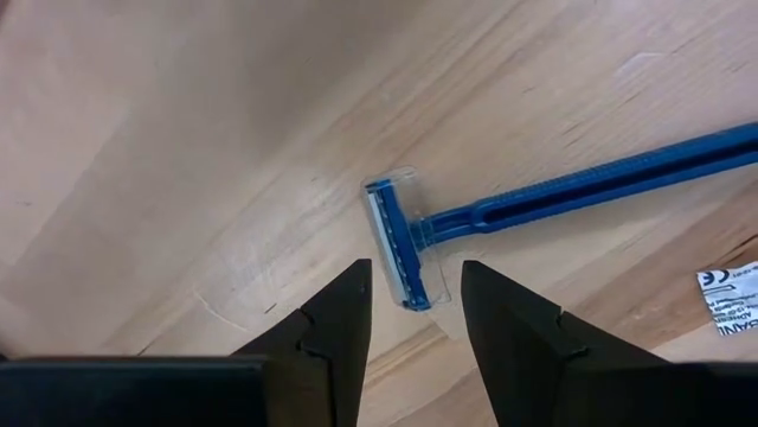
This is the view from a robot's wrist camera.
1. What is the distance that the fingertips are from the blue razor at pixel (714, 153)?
3.5 in away.
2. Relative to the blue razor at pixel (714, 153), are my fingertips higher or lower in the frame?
The fingertips are lower in the frame.
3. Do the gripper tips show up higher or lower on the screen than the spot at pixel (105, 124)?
The gripper tips are lower in the picture.
